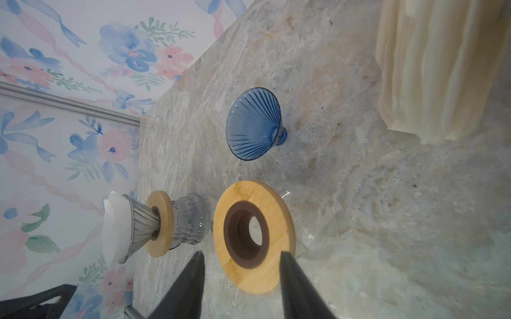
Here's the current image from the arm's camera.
Input: Turning the photo upside down by spinning it 180 degrees, on which side would the grey dripper at (141, 226) appear, right or left?
Output: right
Input: If this photo were flipped top to bottom, which half would the white filter at (114, 223) appear in, left or right?
Output: left
Input: If one arm comes in from the left edge of the photo and another from the right, which arm is nearer to the grey dripper at (141, 226), right or left?
Output: left
